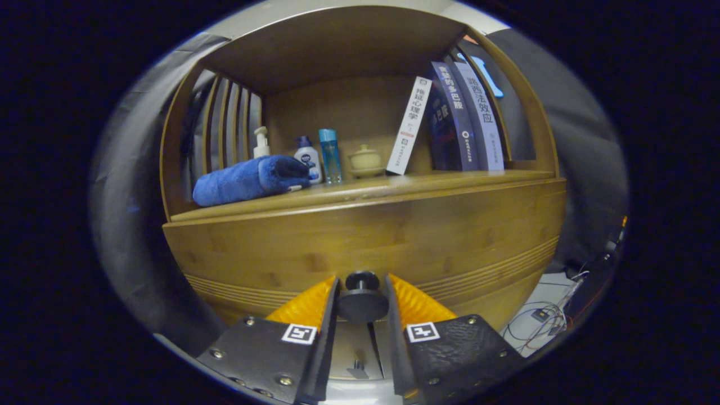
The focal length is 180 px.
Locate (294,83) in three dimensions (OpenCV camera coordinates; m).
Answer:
(-0.205, -0.429, 0.387)

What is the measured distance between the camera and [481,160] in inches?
9.83

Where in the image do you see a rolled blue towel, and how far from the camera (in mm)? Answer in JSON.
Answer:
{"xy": [250, 179], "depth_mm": 195}

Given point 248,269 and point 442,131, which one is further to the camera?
point 442,131

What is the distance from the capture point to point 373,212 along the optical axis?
5.27 inches

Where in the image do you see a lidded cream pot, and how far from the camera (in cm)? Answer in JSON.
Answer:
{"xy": [365, 161], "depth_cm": 36.3}

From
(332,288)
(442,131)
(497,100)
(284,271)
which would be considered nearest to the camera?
(332,288)

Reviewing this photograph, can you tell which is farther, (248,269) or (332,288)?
(248,269)

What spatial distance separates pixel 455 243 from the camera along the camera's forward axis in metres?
0.138

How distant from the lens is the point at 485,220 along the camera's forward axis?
0.134 m

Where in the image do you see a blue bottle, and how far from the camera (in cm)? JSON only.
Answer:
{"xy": [330, 156], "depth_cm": 39.1}

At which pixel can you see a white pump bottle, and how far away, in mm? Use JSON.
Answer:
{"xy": [260, 143], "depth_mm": 366}

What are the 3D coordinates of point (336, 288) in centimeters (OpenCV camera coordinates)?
(-2.1, 6.7, 12.5)

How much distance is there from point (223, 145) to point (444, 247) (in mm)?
431

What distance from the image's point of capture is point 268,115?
0.435 metres

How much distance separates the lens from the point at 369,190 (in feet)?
0.462

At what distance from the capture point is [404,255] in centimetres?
14.0

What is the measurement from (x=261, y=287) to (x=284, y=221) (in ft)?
0.281

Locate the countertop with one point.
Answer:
(450, 181)

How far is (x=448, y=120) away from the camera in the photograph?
0.888 feet

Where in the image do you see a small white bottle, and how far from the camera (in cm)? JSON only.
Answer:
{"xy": [308, 158], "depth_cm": 40.5}

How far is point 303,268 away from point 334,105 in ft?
1.619

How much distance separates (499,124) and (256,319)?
1.323ft
